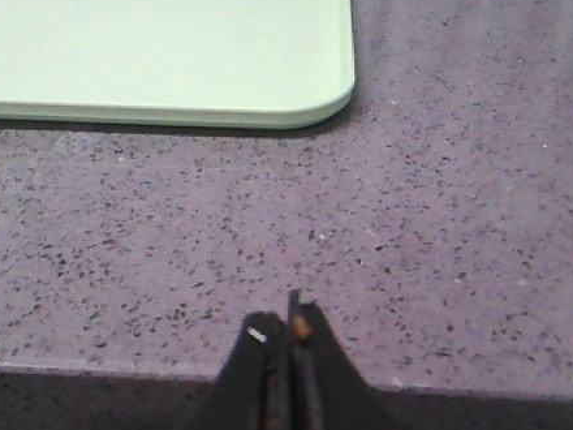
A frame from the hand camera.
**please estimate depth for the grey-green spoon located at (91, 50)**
Not visible

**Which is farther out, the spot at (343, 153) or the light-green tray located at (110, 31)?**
The light-green tray located at (110, 31)

